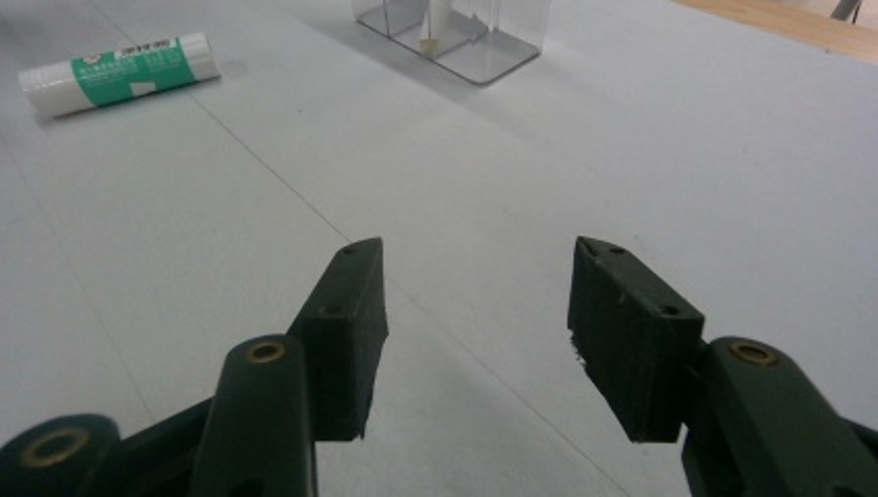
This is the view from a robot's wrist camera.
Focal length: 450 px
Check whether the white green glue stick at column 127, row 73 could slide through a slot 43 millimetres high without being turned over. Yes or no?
Yes
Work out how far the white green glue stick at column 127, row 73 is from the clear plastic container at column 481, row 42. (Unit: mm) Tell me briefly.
~198 millimetres
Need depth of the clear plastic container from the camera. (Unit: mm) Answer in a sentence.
It's 242 millimetres away.
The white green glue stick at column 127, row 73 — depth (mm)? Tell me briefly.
Depth: 249 millimetres.
